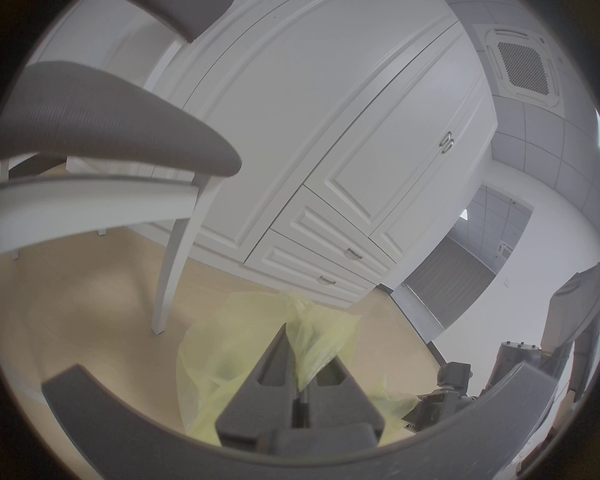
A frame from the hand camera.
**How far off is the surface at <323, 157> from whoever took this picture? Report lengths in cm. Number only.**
45.7

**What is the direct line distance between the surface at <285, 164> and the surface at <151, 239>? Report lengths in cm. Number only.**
53.1

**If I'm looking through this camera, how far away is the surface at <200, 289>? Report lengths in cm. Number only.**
46.6

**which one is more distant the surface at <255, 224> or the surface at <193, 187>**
surface at <255, 224>

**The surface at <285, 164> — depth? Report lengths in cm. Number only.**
44.0

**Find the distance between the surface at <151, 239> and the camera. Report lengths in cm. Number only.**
44.7

